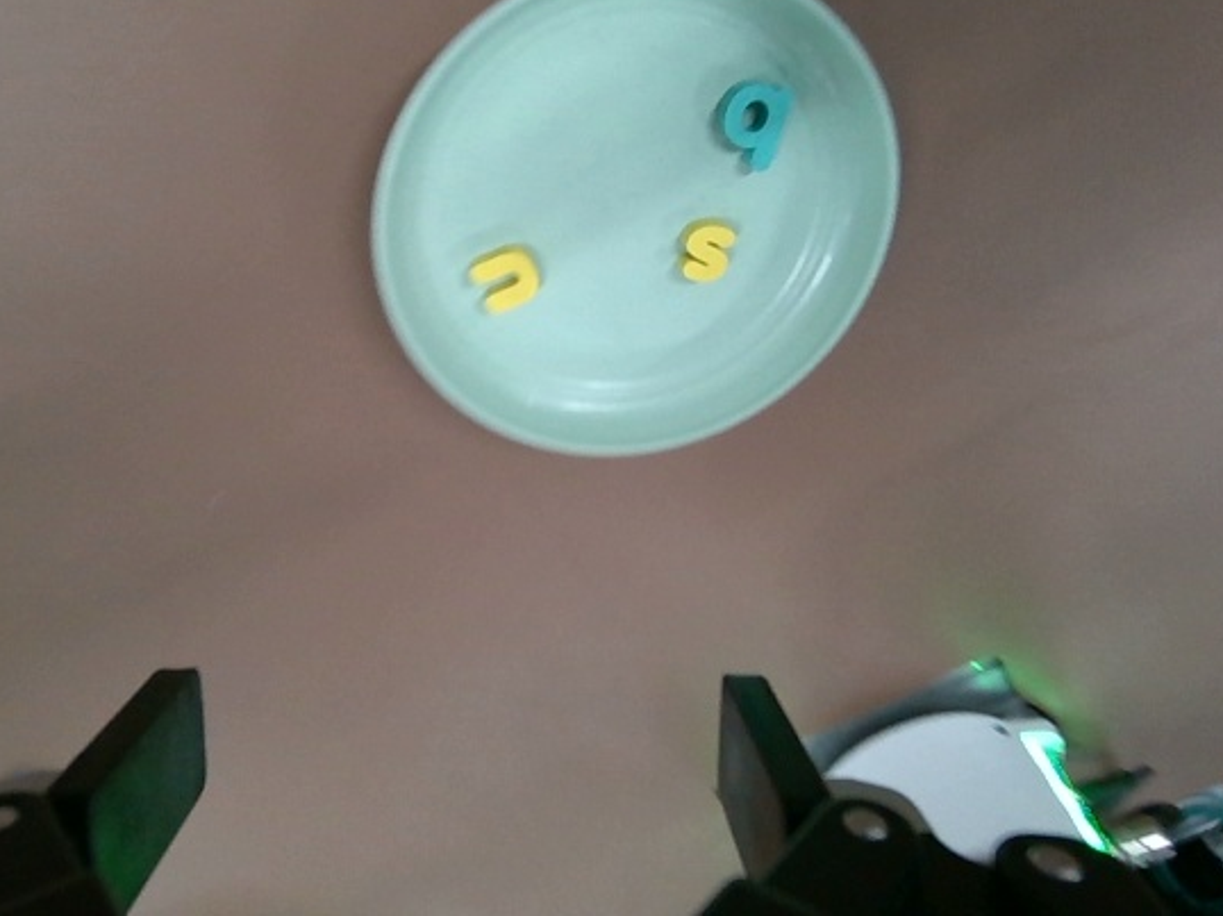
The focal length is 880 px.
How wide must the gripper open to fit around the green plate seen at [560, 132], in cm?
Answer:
~19.7 cm.
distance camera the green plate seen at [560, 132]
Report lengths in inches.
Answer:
~12.8 in.
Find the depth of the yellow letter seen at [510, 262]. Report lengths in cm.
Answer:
~34.6 cm.
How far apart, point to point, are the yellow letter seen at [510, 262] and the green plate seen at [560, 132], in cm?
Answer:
~5.3 cm.
